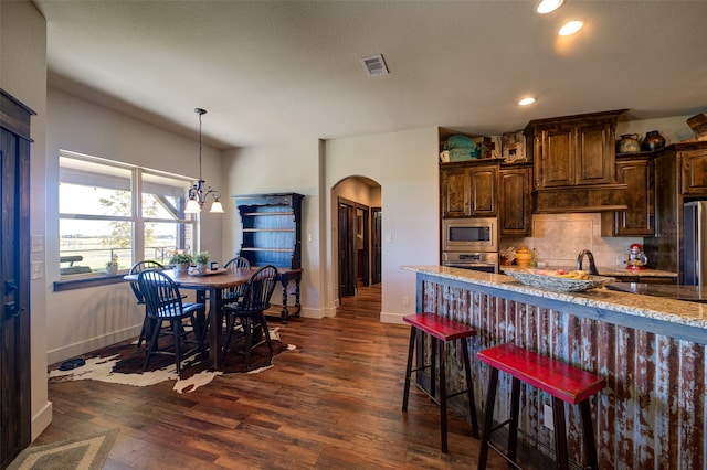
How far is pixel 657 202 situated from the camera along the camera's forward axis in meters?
3.59

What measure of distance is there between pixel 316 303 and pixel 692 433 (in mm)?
4033

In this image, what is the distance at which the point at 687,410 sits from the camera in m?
1.16

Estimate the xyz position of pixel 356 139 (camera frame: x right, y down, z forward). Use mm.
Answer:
(43, -1494, 4543)

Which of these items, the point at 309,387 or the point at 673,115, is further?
the point at 673,115

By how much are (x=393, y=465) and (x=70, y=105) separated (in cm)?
451

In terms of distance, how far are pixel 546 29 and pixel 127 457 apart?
3.94m

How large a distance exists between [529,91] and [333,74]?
6.69 ft

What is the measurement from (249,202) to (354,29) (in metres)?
3.50

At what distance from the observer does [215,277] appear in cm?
327

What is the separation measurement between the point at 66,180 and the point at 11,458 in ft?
8.99

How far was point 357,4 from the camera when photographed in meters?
1.87

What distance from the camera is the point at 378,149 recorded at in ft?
14.5

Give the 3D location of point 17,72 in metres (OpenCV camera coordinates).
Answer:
(-2.05, -0.99, 1.77)

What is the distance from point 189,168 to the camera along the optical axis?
4.62 metres

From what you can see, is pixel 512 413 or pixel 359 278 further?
pixel 359 278

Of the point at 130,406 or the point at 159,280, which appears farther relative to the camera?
the point at 159,280

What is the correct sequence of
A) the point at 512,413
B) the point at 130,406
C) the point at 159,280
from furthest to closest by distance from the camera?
the point at 159,280 > the point at 130,406 > the point at 512,413

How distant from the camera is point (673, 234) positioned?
3.35 m

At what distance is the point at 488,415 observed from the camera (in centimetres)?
150

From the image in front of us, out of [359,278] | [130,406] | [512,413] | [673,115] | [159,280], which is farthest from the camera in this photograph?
[359,278]

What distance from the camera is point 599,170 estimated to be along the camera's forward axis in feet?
11.9

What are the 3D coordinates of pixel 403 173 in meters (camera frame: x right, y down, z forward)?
(0.74, -0.91, 4.30)
